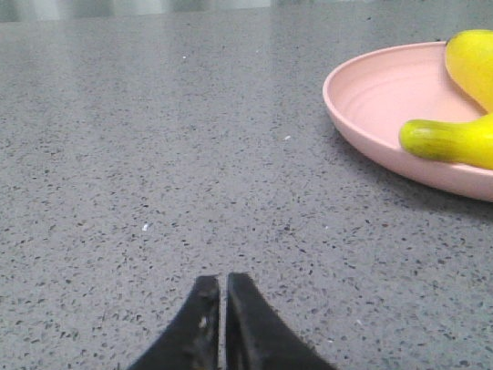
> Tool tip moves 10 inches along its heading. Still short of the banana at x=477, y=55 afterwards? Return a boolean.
false
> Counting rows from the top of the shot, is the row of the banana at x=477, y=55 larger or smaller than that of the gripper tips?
smaller
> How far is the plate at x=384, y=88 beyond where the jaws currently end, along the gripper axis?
24 centimeters
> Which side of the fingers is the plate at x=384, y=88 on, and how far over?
right 12 centimeters
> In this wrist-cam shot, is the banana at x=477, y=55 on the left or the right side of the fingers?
right
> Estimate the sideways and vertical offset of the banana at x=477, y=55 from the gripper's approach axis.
right 17 centimeters, then up 6 centimeters
